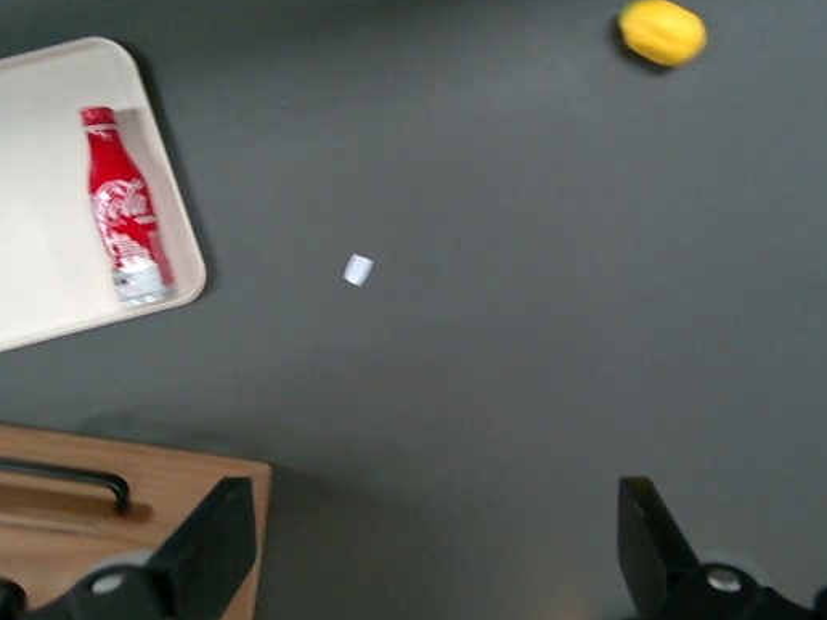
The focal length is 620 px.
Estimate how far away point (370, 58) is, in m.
0.604
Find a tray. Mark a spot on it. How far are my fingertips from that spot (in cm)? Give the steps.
Where the fingertips would meet: pixel (429, 490), depth ≈ 15.5 cm
Tray: pixel (28, 212), depth ≈ 60.8 cm
Ahead = object depth - fingertip depth = 60.8 - 15.5 = 45.3 cm
Right of the fingertips ≈ -42.7 cm
Down from the fingertips ≈ -11.7 cm
Distance = √(ahead² + right² + down²) = √(45.3² + (-42.7)² + (-11.7)²) = 63.3 cm
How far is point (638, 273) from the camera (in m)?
0.649
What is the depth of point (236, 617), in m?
0.591
